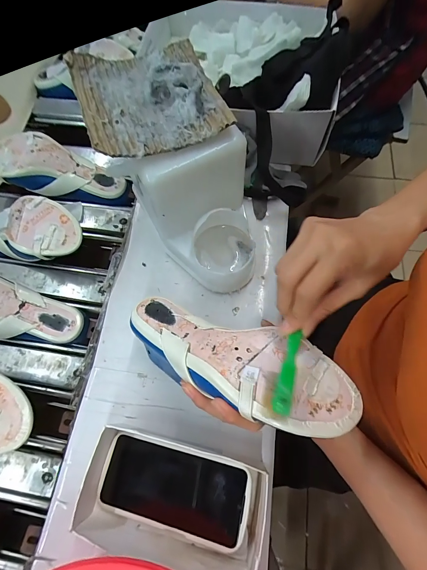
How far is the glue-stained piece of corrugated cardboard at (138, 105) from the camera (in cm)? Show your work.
Edge pixels: (77, 99), (224, 101)
Real size across the line of sight ≈ 16.7 cm
Size in the image = sqrt((224 - 77)^2 + (101 - 99)^2) = 147 px
Focal length ≈ 290 px
Depth = focal length * real size / size in the image = 290 * 16.7 / 147 = 32.9 cm
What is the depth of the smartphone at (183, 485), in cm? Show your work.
Edge pixels: (104, 474), (243, 515)
Real size across the line of sight ≈ 16.1 cm
Size in the image = sqrt((243 - 104)^2 + (515 - 474)^2) = 145 px
Depth = focal length * real size / size in the image = 290 * 16.1 / 145 = 32.2 cm
